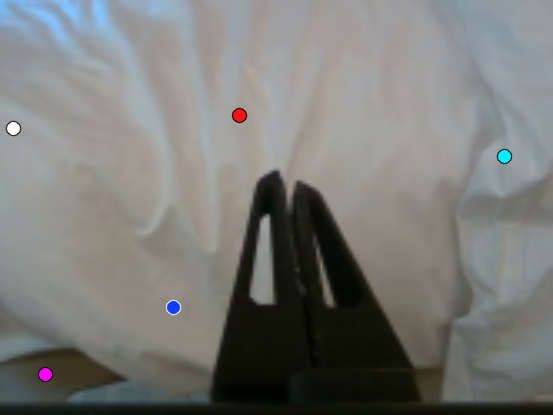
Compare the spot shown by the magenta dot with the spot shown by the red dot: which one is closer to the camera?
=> the spot shown by the red dot
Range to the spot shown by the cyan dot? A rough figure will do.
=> ~344 millimeters
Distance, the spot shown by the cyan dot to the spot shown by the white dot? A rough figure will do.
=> ~502 millimeters
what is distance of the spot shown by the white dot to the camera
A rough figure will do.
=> ~398 millimeters
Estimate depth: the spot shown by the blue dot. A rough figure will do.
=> ~403 millimeters
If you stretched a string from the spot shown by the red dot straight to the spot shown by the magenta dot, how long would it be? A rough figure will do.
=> ~913 millimeters
